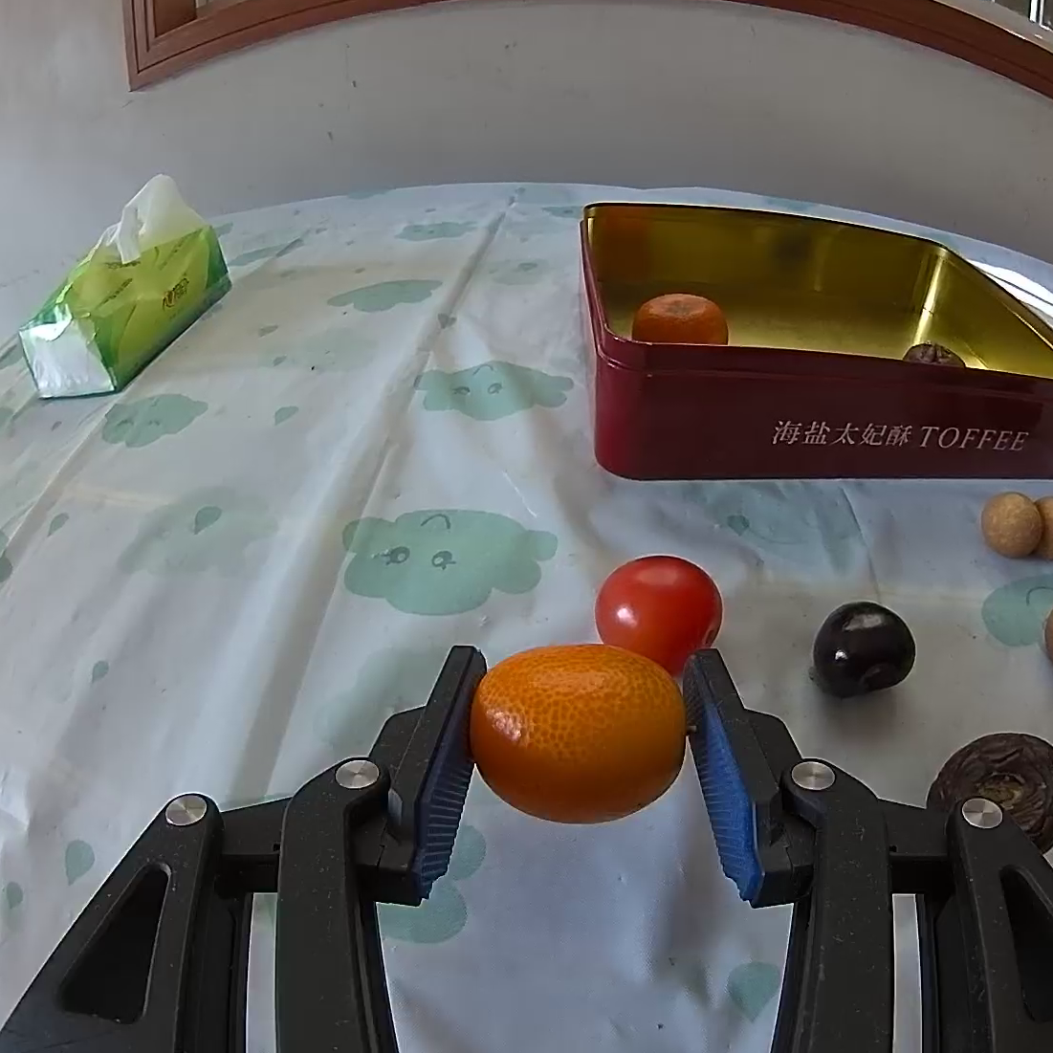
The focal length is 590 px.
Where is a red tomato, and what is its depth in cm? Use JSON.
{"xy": [656, 605], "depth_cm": 13.6}
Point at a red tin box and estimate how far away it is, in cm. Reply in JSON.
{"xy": [810, 389], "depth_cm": 18.0}
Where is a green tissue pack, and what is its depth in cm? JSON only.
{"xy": [157, 269], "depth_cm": 27.2}
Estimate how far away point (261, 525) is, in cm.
18.5
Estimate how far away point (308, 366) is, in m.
0.261
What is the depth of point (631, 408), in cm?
18.6
